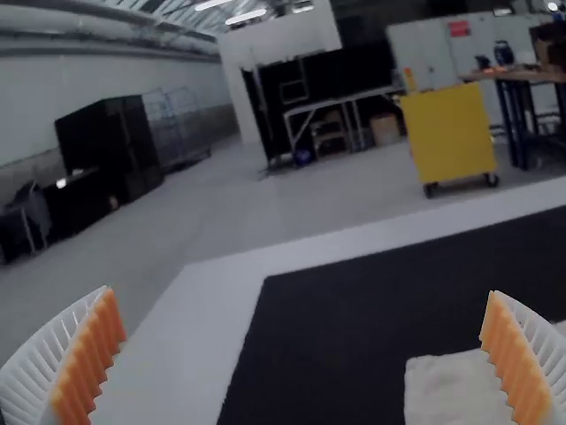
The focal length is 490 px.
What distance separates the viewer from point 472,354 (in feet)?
1.660

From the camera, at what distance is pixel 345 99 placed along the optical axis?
7057 millimetres

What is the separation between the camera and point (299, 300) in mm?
788

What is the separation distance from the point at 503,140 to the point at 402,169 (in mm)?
1393

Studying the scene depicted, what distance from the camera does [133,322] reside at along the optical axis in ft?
9.805

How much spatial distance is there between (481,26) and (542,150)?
3.195 m

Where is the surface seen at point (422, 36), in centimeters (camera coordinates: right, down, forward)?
(179.8, -282.9, 682.3)

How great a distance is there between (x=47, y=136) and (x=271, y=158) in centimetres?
378.8

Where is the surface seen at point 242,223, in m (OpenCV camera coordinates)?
(-0.609, 0.021, 4.764)

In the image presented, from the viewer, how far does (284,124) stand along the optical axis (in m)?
7.402

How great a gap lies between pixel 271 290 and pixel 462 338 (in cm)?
39.6

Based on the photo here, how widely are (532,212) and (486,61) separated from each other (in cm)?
458.5

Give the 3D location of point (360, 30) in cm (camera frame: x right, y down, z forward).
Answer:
(99.4, -342.5, 814.3)

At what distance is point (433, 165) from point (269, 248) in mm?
2933

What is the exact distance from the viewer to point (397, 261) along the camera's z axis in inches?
32.93

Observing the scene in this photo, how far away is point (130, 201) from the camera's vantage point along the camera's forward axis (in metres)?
7.921

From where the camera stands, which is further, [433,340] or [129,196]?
[129,196]

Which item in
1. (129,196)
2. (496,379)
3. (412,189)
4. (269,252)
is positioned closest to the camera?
(496,379)

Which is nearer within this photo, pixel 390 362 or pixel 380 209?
pixel 390 362

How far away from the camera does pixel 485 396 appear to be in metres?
0.427

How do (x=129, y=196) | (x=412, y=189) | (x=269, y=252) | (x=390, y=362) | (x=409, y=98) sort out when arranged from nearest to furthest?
1. (x=390, y=362)
2. (x=269, y=252)
3. (x=409, y=98)
4. (x=412, y=189)
5. (x=129, y=196)

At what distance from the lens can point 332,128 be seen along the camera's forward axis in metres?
7.305

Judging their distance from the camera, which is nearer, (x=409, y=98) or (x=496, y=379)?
(x=496, y=379)
